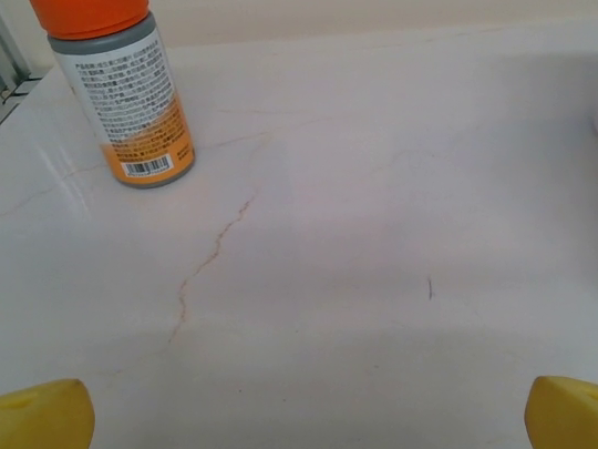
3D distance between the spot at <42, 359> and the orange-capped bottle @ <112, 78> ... 134 millimeters
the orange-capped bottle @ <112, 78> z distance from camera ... 211 millimeters
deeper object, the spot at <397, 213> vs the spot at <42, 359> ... the spot at <397, 213>
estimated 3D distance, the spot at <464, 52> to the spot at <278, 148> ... 188 millimeters
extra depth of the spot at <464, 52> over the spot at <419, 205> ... 120 millimeters
